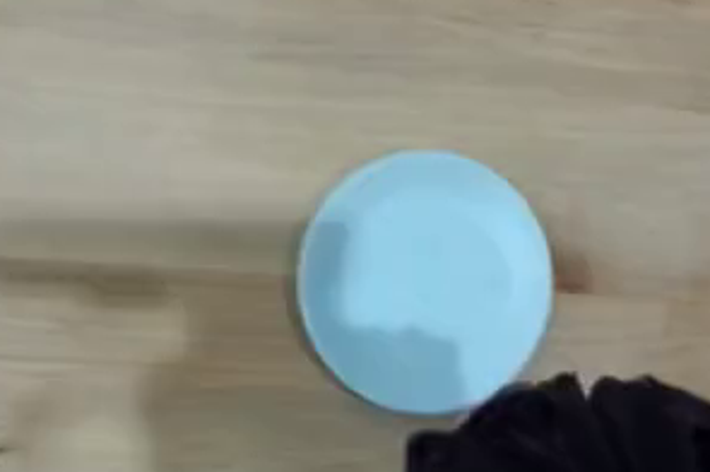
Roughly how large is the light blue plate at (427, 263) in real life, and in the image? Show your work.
Physical span ≈ 11.2 cm
Edge pixels: (423, 152), (423, 413)
Span in pixels = 413 − 152 = 261 px
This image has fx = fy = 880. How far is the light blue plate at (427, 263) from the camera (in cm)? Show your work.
Depth = focal length × physical span ÷ span in pixels = 880 × 11.2 ÷ 261 = 37.8 cm
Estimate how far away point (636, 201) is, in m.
0.413
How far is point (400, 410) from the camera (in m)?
0.379
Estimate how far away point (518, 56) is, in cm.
39.7
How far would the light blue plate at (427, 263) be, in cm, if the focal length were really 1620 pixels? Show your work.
Depth = focal length × physical span ÷ span in pixels = 1620 × 11.2 ÷ 261 = 69.5 cm
